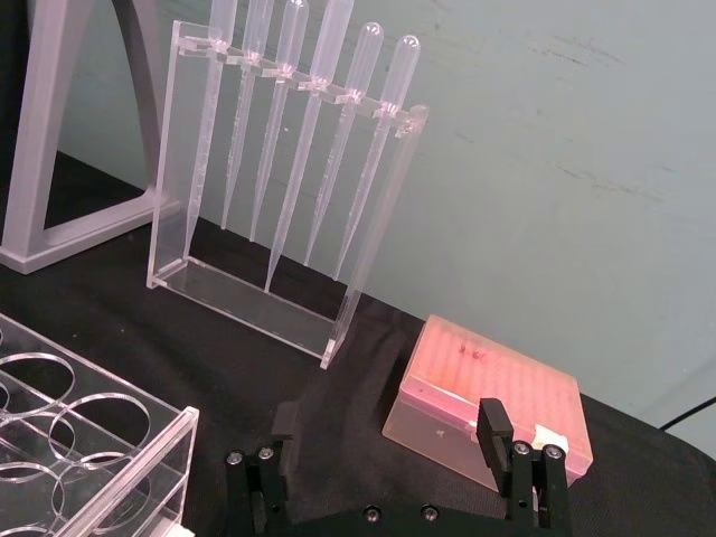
> Say whether the spot at pixel (436, 20) sits closer to the lens than the spot at pixel (126, 368) does. True or false?
false
> Camera distance of the spot at pixel (101, 278) (centimeters)?
34.3 centimetres
> which is deeper the spot at pixel (389, 223) or the spot at pixel (115, 341)
the spot at pixel (389, 223)
> I'm trying to figure out if the spot at pixel (361, 337) or the spot at pixel (578, 184) is closer to the camera. Which?
the spot at pixel (361, 337)
